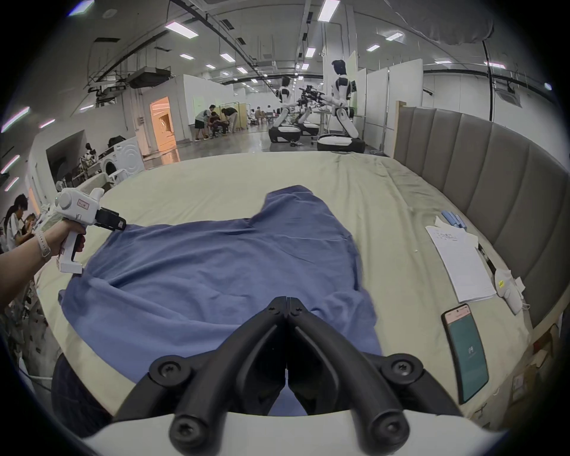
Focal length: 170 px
Prompt: Less than 0.08m between the lens and the surface at <221, 318>?
Response: no

Prompt: Less than 0.5m between the lens and the surface at <245, 241>?
Response: yes

Prompt: Less than 0.5m between the lens and the surface at <305, 161>?
Response: no

Prompt: Less than 0.92m between the lens and the surface at <273, 164>?
Response: yes

